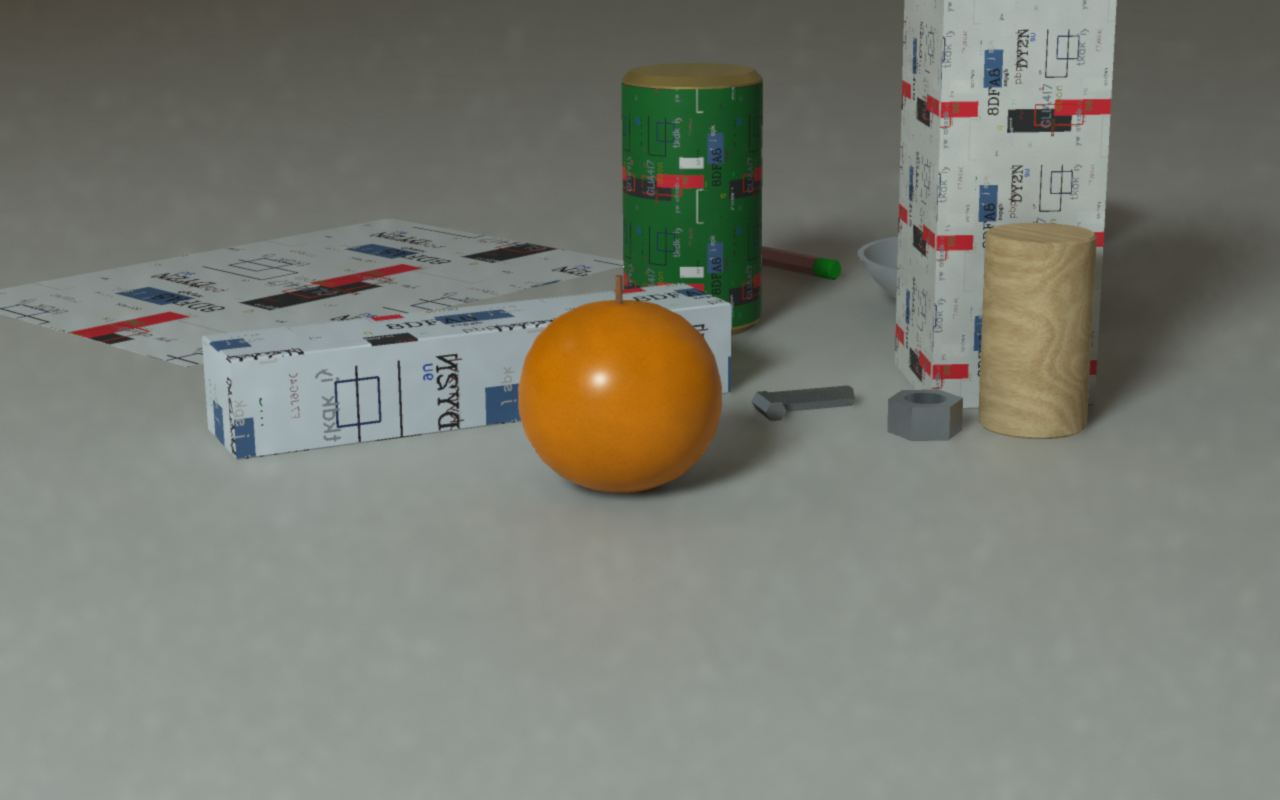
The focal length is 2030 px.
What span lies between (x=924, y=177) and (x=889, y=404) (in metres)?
0.10

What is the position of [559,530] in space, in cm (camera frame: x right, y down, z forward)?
(-2.7, 4.4, 69.1)

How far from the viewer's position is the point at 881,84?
1.90 meters

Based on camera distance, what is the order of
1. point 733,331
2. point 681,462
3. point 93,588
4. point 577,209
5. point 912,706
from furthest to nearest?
1. point 577,209
2. point 733,331
3. point 681,462
4. point 93,588
5. point 912,706

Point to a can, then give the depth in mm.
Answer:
(694, 181), 926 mm

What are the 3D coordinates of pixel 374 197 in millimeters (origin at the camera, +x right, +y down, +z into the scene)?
(-174, -133, 1328)

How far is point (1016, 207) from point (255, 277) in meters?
0.45

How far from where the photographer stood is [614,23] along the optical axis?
252.3cm

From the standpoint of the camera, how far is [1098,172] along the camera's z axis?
808 millimetres

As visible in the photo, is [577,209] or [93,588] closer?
[93,588]

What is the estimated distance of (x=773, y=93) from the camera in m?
1.84

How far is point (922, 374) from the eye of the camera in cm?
84.4

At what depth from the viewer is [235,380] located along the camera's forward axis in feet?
2.50

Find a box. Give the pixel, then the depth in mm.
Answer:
(400, 371), 791 mm

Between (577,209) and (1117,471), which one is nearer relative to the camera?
(1117,471)

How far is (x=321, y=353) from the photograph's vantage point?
2.543 feet

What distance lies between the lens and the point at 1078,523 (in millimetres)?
694

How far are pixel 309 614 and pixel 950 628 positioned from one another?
194 mm

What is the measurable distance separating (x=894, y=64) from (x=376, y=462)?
1386 mm
